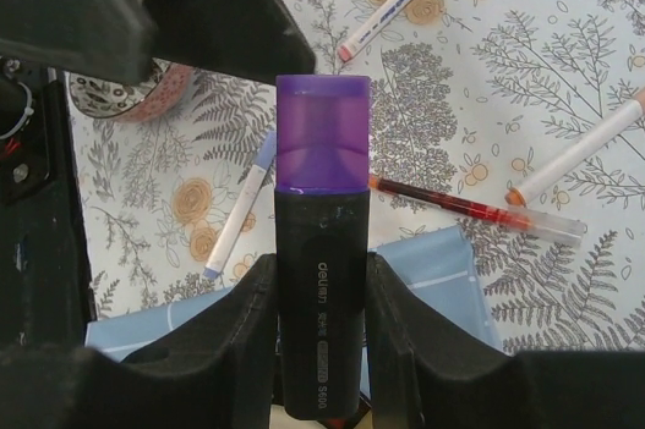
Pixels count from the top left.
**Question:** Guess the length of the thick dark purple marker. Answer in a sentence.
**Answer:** The actual length of the thick dark purple marker is close to 0.103 m.

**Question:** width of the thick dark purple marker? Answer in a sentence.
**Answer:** The thick dark purple marker has a width of 0.025 m.

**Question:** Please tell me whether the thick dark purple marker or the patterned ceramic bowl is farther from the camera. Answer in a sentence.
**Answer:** Of the thick dark purple marker and the patterned ceramic bowl, the one farther from the camera is the patterned ceramic bowl.

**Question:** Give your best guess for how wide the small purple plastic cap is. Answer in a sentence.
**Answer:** To fit around the small purple plastic cap, the fingers should spread 0.025 m.

